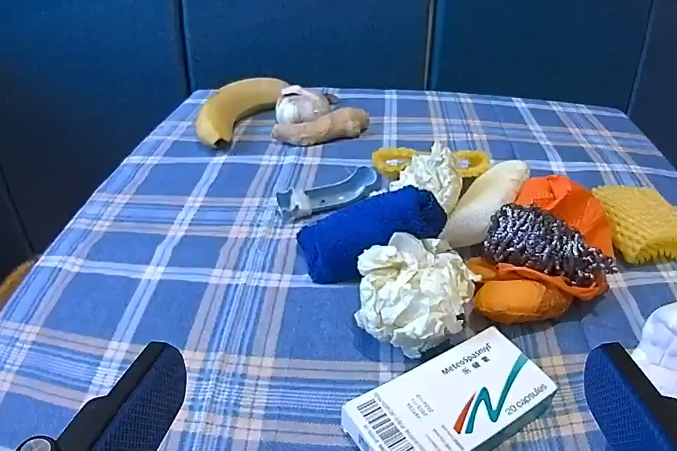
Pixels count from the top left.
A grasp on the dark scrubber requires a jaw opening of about 3.3 centimeters.
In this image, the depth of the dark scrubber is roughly 25.8 centimeters.
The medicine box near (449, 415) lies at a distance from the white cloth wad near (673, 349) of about 11.0 centimeters.
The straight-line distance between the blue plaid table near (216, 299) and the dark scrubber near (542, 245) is 19.3 centimeters.
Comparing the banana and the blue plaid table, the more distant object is the banana.
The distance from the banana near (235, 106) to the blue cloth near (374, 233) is 27.6 centimeters.
